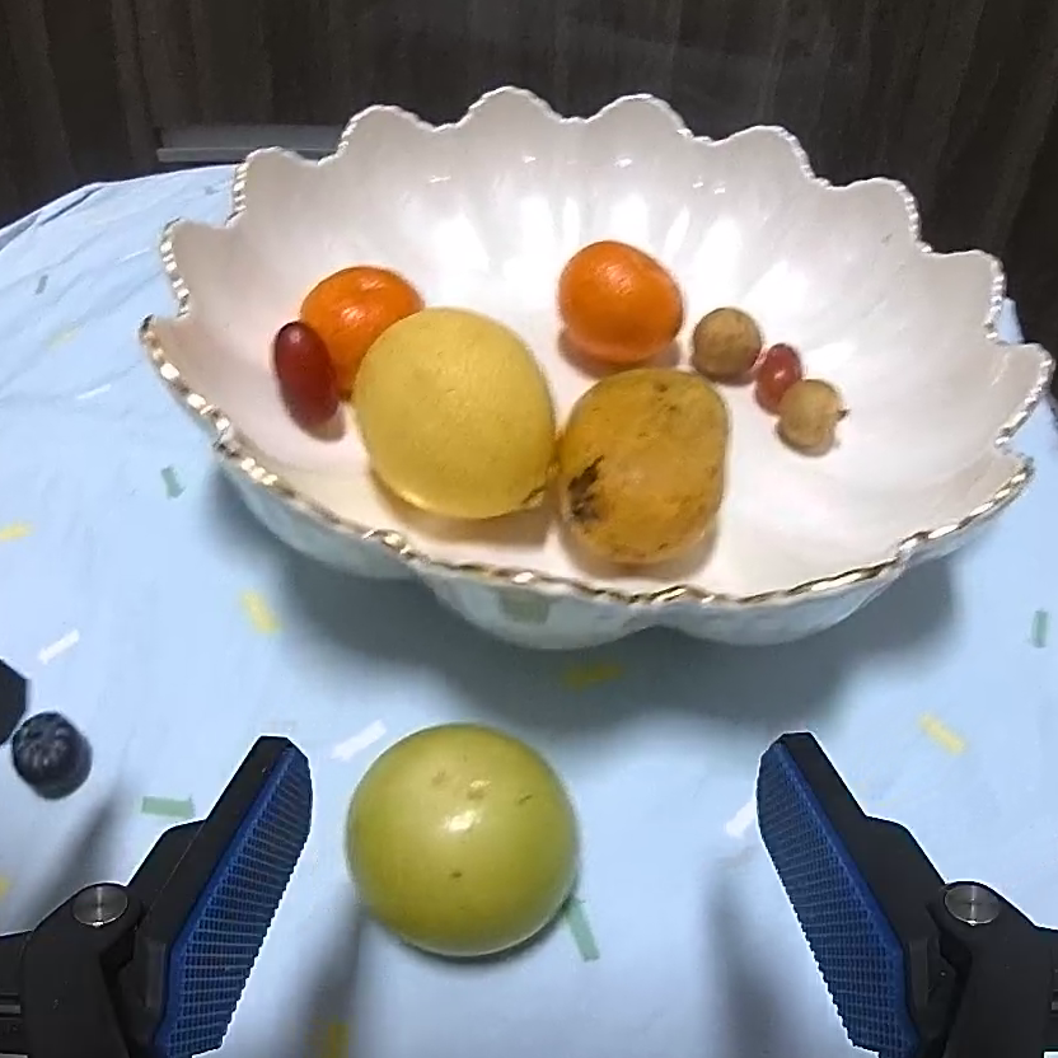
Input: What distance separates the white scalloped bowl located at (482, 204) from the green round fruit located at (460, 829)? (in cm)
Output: 27.5 cm
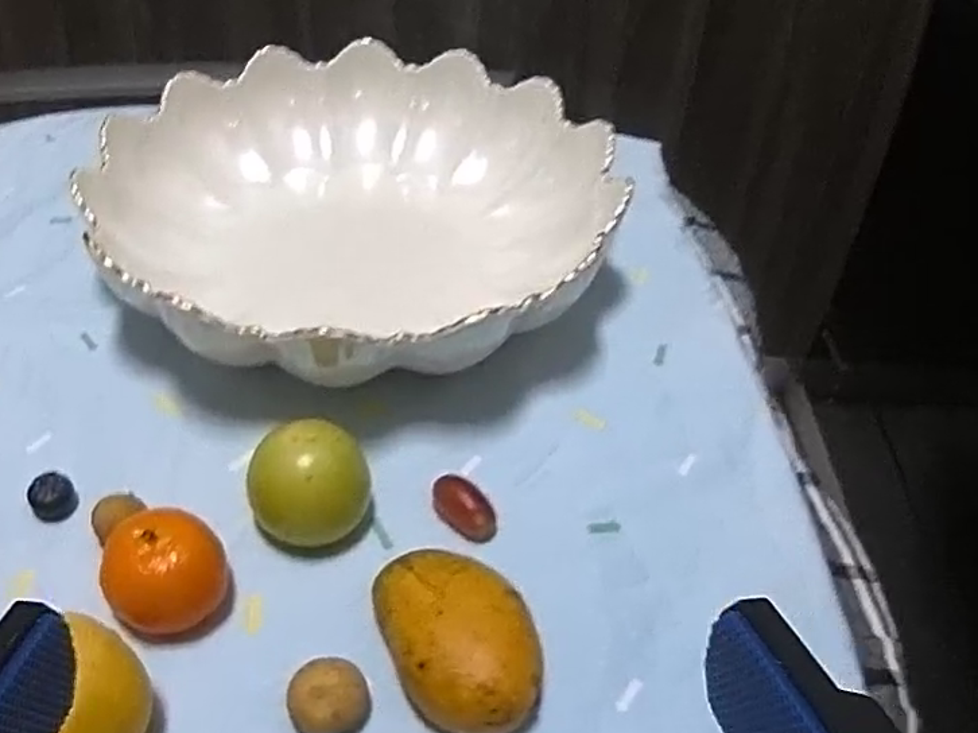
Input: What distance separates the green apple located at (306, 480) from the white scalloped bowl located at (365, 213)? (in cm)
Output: 23.3 cm
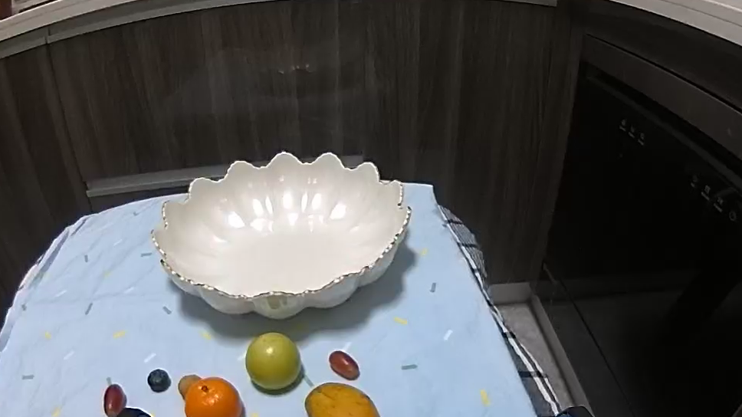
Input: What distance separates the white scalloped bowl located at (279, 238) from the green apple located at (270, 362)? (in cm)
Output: 23.2 cm
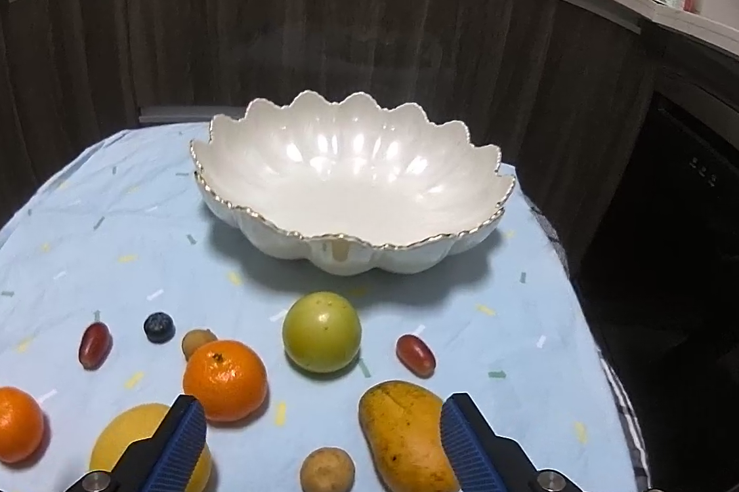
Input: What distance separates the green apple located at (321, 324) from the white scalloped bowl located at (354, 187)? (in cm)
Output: 22.5 cm
